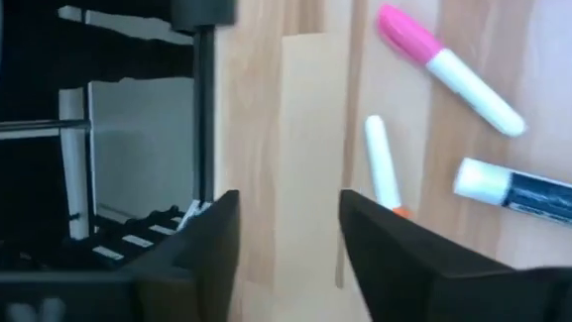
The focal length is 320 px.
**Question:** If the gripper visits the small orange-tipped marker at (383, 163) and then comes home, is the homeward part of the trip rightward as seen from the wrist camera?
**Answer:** no

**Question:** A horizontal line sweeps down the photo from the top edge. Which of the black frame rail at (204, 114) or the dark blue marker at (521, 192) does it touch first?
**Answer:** the black frame rail

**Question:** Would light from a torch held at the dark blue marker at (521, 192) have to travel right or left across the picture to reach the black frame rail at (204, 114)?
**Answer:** left

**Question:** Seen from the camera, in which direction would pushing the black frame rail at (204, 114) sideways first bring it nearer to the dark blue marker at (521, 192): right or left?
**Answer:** right

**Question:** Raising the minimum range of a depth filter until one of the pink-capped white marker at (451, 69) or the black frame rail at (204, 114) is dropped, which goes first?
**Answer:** the pink-capped white marker

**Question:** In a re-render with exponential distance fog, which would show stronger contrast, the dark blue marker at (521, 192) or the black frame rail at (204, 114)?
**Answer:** the dark blue marker

